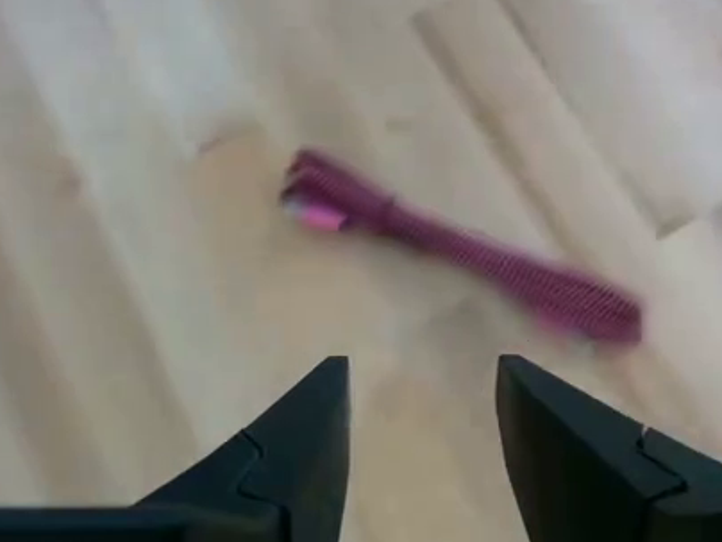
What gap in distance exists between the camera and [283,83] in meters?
0.288

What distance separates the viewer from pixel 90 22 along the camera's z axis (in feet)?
1.001

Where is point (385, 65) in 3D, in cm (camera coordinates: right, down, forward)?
(1.2, -10.0, 28.6)

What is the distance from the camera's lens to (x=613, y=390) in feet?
0.798

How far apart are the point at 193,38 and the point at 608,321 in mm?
240

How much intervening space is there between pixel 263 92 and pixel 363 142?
5.6cm

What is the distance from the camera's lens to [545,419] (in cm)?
8.1

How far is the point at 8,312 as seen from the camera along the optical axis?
0.274 meters

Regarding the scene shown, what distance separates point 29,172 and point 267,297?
0.136 m

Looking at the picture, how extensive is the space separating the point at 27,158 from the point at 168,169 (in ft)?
0.236

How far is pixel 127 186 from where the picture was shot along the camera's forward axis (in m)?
0.283

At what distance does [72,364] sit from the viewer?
266mm

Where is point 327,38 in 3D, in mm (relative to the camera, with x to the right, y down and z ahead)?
(-16, -115, 292)

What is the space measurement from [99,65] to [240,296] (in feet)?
0.466

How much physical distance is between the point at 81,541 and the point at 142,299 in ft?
0.825

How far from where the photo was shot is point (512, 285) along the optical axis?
24.3cm

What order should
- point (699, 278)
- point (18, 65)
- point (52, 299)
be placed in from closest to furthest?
point (699, 278) → point (52, 299) → point (18, 65)

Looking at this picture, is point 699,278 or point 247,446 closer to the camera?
point 247,446

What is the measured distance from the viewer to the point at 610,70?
0.906 ft

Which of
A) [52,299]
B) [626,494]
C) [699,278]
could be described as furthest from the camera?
[52,299]

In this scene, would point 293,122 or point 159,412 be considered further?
point 293,122

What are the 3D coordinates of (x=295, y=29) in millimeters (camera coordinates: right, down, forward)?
(-32, -120, 294)
